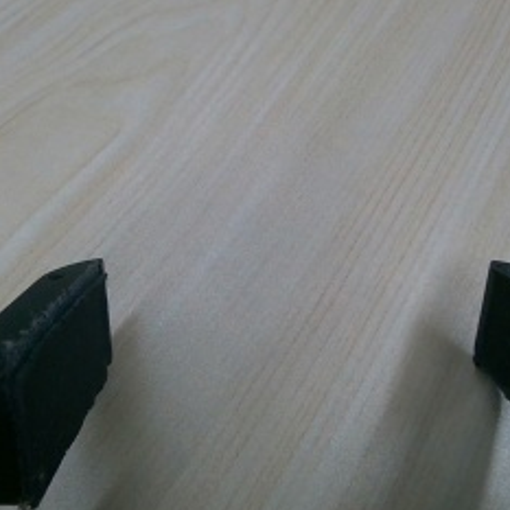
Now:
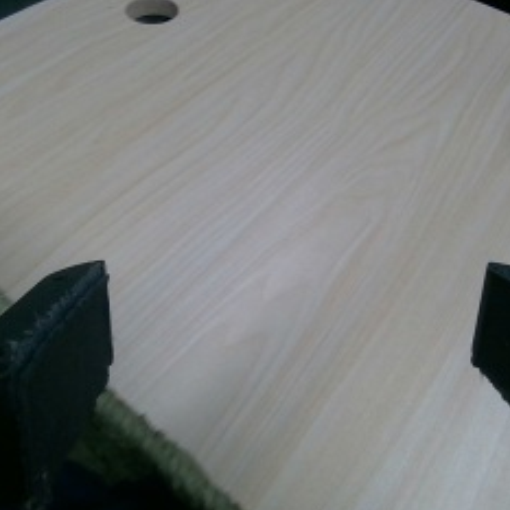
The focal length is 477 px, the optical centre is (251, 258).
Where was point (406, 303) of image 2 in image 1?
[172, 342]
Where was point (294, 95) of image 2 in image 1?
out of view
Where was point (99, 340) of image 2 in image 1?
on the gripper
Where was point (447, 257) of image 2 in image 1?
[303, 200]
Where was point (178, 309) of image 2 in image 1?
out of view
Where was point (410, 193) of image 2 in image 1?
[232, 62]
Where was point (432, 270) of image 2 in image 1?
[258, 240]
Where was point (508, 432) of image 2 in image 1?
out of view
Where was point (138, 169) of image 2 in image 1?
out of view
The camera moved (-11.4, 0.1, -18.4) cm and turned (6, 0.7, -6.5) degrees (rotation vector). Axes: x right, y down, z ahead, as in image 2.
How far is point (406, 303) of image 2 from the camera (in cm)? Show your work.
In image 1: (172, 342)
Lens distortion: small
With the camera's turn undone = (172, 342) rotated by (-6, -0.7, 6.5) degrees = (152, 385)
Shift in x = 152 - 406 = -254 px
Pixels from centre = 152 - 251 = -99 px
Depth = (focal length · move right - pixels from centre · move ahead) / shift = (477 · (-11.4) - (-99) · (-18.4)) / (-254) = (-5437.8 - 1821.6) / (-254) = -7259.4 / (-254) = 28.6 cm
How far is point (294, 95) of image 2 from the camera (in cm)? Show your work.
In image 1: out of view, so can't triangulate
Depth ≈ 38.9 cm
